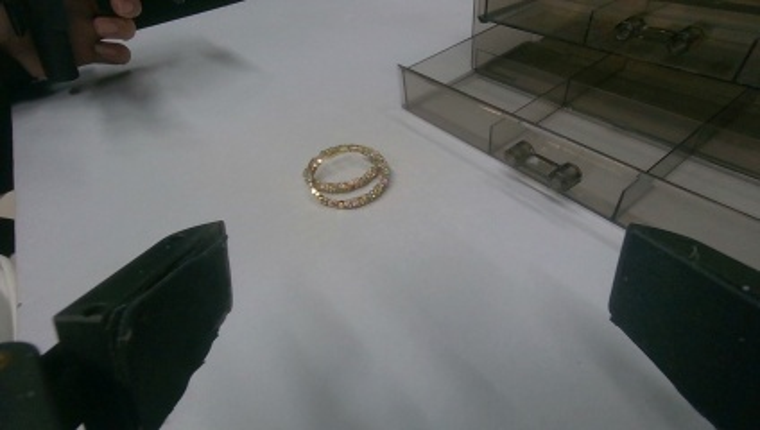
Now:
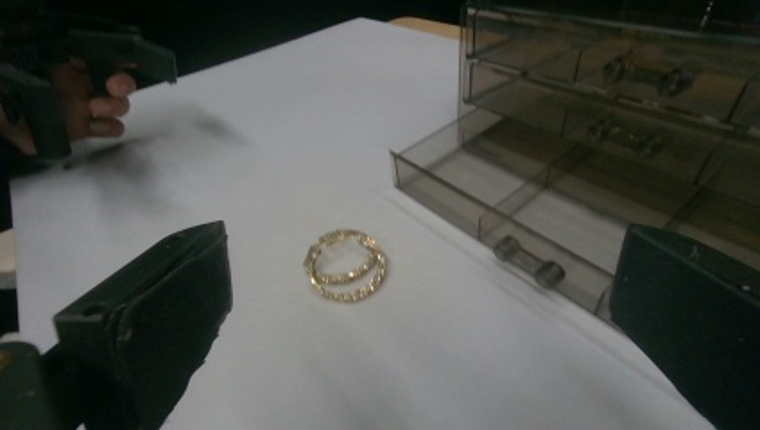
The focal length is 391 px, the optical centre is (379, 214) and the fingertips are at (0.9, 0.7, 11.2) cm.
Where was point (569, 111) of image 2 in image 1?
[595, 13]
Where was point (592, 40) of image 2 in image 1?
out of view
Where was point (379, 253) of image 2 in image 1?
[382, 165]
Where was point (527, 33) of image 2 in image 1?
out of view
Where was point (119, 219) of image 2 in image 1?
[123, 138]
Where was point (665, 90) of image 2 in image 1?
out of view
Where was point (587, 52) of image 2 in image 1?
out of view
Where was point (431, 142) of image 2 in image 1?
[443, 57]
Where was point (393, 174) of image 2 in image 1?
[401, 94]
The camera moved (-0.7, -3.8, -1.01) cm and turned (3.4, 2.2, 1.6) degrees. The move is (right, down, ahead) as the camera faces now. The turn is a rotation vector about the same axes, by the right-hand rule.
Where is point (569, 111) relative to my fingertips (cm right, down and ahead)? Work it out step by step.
In image 1: (595, 13)
Lens distortion: small
Without the rotation = (595, 13) rotated by (-3.4, -2.2, -1.6) degrees = (565, 40)
Shift in y = 40 - 111 = -71 px
Pixels from centre = 40 - 214 = -174 px
Depth = (focal length * move down - pixels from centre * move ahead) / shift = (391 * (-3.8) - (-174) * (-1.01)) / (-71) = (-1485.8 - 175.74) / (-71) = -1661.54 / (-71) = 23.4 cm
Right of the camera = (x - centre x) * depth / focal length = (569 - 379) * 23.4 / 391 = 11.4 cm
Down from the camera = (y - centre y) * depth / focal length = (111 - 214) * 23.4 / 391 = -6.2 cm
From the fingertips = (right, down, depth) - fingertips = (11.4, -6.2, 23.4) - (0.9, 0.7, 11.2) = (10.5, -6.9, 12.2) cm
Between the fingers? no
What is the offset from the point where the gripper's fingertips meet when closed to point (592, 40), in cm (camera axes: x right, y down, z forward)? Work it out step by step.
In image 1: out of view, so can't triangulate
Estimated depth: about 19.7 cm
Right of the camera = (x - centre x) * depth / focal length = (592 - 379) * 19.7 / 391 = 10.7 cm
Down from the camera = (y - centre y) * depth / focal length = (40 - 214) * 19.7 / 391 = -8.8 cm
From the fingertips = (right, down, depth) - fingertips = (10.7, -8.8, 19.7) - (0.9, 0.7, 11.2) = (9.8, -9.5, 8.5) cm
Between the fingers? no
